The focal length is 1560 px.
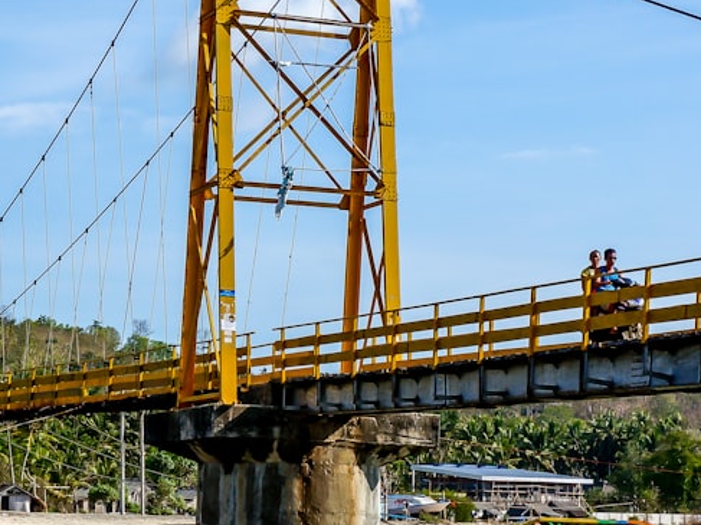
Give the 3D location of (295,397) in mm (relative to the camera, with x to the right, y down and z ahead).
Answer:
(-1154, 2859, 32956)

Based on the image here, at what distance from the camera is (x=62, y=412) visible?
42583 millimetres

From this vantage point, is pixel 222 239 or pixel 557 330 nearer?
pixel 557 330

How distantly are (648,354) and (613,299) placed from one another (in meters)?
1.37

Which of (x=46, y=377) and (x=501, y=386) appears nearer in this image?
(x=501, y=386)

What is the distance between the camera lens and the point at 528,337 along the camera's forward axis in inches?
1085

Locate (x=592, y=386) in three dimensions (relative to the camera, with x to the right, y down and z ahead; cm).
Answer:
(399, 206, 2629)

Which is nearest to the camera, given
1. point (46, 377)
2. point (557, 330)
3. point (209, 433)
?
point (557, 330)

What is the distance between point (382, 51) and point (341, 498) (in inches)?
391

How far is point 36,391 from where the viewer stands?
143 ft

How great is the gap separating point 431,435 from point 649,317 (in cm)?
1062

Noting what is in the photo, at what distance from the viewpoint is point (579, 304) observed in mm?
26807

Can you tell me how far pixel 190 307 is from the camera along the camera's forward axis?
34309mm

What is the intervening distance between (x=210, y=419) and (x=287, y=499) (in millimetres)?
2375

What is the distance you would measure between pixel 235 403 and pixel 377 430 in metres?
3.19

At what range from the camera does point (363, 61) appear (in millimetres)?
35561

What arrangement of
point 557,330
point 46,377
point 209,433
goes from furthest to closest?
point 46,377 > point 209,433 > point 557,330

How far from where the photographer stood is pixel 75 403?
4102cm

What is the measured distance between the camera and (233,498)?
3318 cm

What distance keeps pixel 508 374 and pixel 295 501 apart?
264 inches

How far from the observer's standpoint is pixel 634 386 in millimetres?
25162

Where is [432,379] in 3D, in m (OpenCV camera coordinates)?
(1.53, 2.19, 29.48)

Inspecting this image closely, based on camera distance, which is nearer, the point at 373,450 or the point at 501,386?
the point at 501,386
